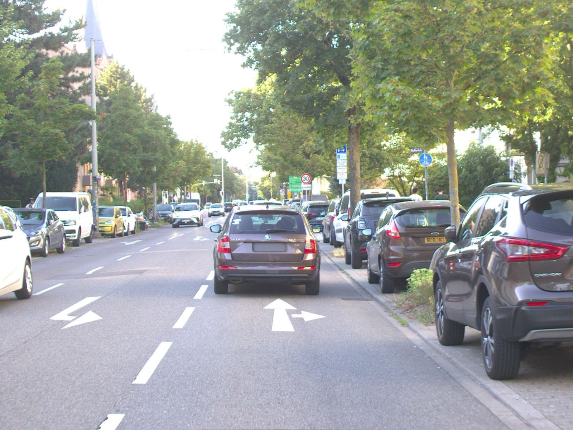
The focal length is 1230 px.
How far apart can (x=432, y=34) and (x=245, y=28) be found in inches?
637

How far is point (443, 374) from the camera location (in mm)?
10863

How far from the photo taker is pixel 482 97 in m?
17.0

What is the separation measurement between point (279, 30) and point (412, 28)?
17.7 m

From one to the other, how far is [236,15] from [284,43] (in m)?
1.76

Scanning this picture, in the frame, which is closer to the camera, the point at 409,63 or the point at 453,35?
the point at 453,35

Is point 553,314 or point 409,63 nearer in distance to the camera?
point 553,314

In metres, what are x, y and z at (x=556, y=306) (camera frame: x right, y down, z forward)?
(2.06, 0.69, 9.36)

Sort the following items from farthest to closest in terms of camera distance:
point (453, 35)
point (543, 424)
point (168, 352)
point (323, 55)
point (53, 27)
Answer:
point (53, 27) > point (323, 55) > point (453, 35) > point (168, 352) > point (543, 424)

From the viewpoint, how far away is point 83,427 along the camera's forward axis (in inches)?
318

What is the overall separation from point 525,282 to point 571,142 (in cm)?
4613

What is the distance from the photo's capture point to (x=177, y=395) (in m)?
9.46

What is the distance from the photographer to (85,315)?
15968 millimetres

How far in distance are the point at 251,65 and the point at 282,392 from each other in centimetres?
2703

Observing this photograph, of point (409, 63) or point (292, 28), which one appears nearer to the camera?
point (409, 63)

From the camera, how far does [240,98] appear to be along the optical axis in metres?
78.6

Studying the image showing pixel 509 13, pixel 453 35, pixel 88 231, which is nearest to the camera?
pixel 453 35

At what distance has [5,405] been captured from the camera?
29.8 ft

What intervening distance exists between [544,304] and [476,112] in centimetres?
719

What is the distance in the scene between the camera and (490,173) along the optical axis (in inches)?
2319

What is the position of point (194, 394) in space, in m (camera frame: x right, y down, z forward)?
(-0.71, 1.38, 9.47)

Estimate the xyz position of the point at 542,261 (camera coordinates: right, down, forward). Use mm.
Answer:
(1980, 355, 9507)

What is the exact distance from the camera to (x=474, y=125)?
16663 millimetres
